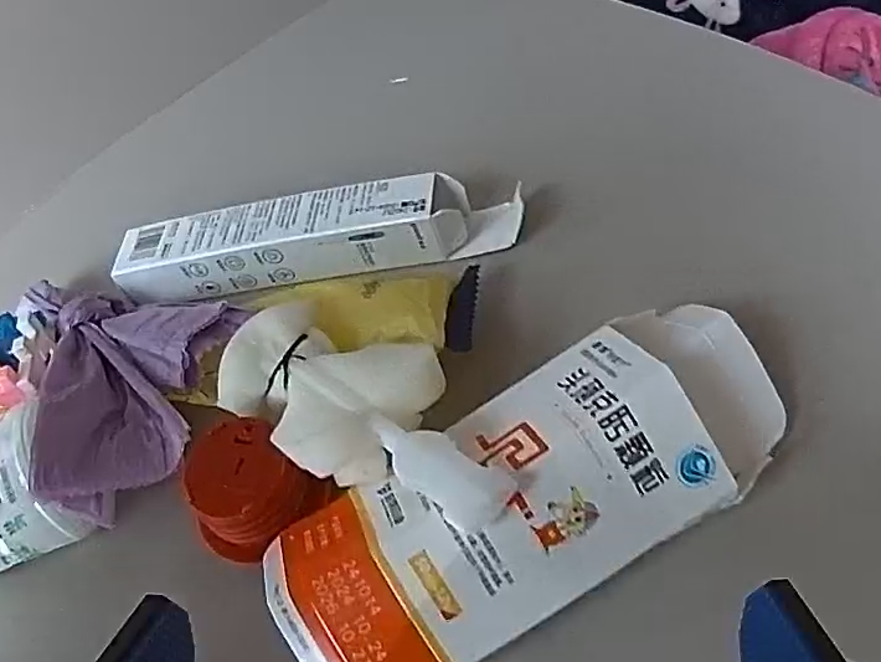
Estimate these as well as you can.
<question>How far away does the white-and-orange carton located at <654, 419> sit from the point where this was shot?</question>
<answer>The distance between the lens and the white-and-orange carton located at <654, 419> is 7.3 in.</answer>
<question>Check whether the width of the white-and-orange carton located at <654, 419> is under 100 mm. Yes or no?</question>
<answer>yes</answer>
